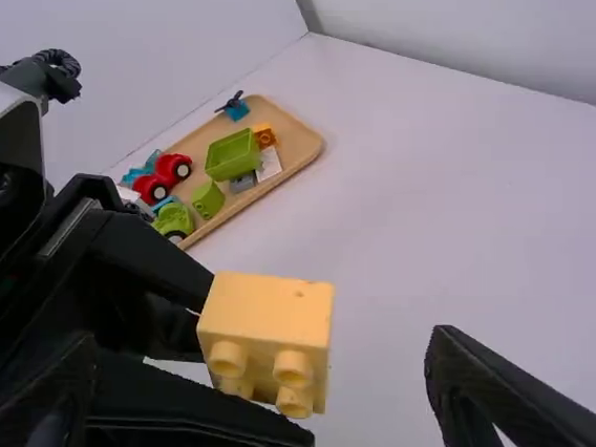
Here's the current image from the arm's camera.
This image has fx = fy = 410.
Tell me how wide the yellow block is. (in metres) A rough figure will do. Use a full sentence.
The width across the yellow block works out to 0.03 m.
What's the depth of the yellow block in this frame? (in metres) A rough figure will do. Use a full sentence.
Looking through the camera, the yellow block is about 0.10 m away.
